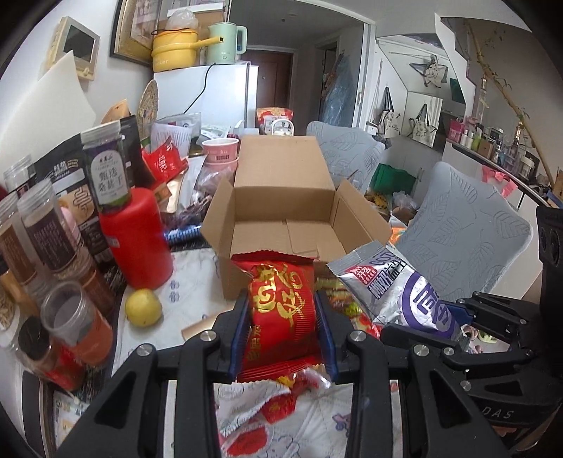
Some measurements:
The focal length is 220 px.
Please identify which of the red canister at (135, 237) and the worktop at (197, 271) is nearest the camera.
The red canister
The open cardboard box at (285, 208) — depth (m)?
Around 0.497 m
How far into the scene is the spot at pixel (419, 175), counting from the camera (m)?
Around 1.856 m
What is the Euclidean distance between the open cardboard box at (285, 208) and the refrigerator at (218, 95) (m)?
Around 0.745 m
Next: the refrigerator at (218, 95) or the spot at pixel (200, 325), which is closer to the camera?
The spot at pixel (200, 325)
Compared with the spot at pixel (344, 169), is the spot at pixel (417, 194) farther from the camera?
Yes
